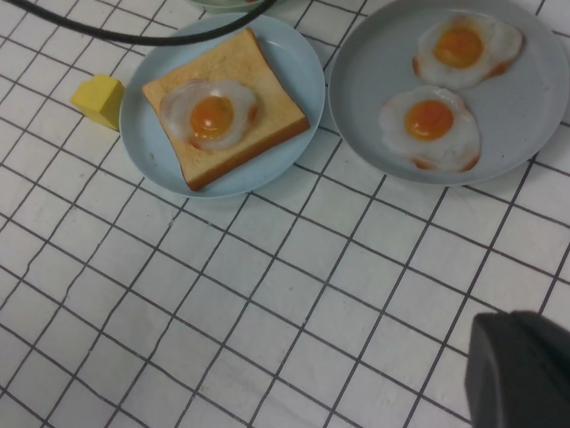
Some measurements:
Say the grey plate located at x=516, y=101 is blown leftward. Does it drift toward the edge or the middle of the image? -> The middle.
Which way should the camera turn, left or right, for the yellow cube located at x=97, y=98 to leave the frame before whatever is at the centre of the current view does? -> Right.
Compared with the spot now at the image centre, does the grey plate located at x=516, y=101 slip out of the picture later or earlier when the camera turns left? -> Earlier.
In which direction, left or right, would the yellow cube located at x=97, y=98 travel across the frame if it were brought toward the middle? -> Right.
